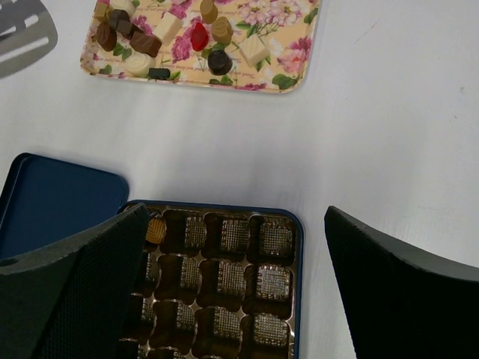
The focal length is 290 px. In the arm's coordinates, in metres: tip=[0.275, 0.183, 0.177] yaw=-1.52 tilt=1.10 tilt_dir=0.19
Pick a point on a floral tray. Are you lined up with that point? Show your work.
Floral tray: pixel (283, 24)
Where the gripper would land, going straight down: (278, 227)
Gap right in the picture ≈ 0.010 m
Gap up in the picture ≈ 0.230 m
Picture right, in the arm's axes = (cos(yaw), sin(yaw)) = (cos(-1.52), sin(-1.52)) = (0.051, -0.999)
Picture up, in the arm's axes = (-sin(yaw), cos(yaw)) = (0.999, 0.051)
Move = gap right × picture right + gap up × picture up = 0.010 × (0.051, -0.999) + 0.230 × (0.999, 0.051) = (0.230, 0.002) m
Target = tip + move = (0.275, 0.183) + (0.230, 0.002) = (0.505, 0.185) m
Length of the move = √(0.230² + 0.002²) = 0.230 m
Lined up (within 0.02 m)? 0.230 ≥ 0.02, so no
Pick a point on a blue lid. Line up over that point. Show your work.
Blue lid: pixel (54, 198)
Where the gripper would land, going straight down: (278, 227)
Gap right in the picture ≈ -0.291 m
Gap up in the picture ≈ 0.038 m
Picture right, in the arm's axes = (cos(yaw), sin(yaw)) = (cos(-1.52), sin(-1.52)) = (0.051, -0.999)
Picture up, in the arm's axes = (-sin(yaw), cos(yaw)) = (0.999, 0.051)
Move = gap right × picture right + gap up × picture up = -0.291 × (0.051, -0.999) + 0.038 × (0.999, 0.051) = (0.023, 0.293) m
Target = tip + move = (0.275, 0.183) + (0.023, 0.293) = (0.298, 0.476) m
Length of the move = √(0.023² + 0.293²) = 0.294 m
Already lined up (within 0.02 m)? 0.294 ≥ 0.02, so no
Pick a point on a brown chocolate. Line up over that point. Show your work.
Brown chocolate: pixel (145, 44)
Where the gripper would land, going straight down: (278, 227)
Gap right in the picture ≈ -0.156 m
Gap up in the picture ≈ 0.221 m
Picture right, in the arm's axes = (cos(yaw), sin(yaw)) = (cos(-1.52), sin(-1.52)) = (0.051, -0.999)
Picture up, in the arm's axes = (-sin(yaw), cos(yaw)) = (0.999, 0.051)
Move = gap right × picture right + gap up × picture up = -0.156 × (0.051, -0.999) + 0.221 × (0.999, 0.051) = (0.213, 0.167) m
Target = tip + move = (0.275, 0.183) + (0.213, 0.167) = (0.488, 0.350) m
Length of the move = √(0.213² + 0.167²) = 0.271 m
Already lined up (within 0.02 m)? 0.271 ≥ 0.02, so no
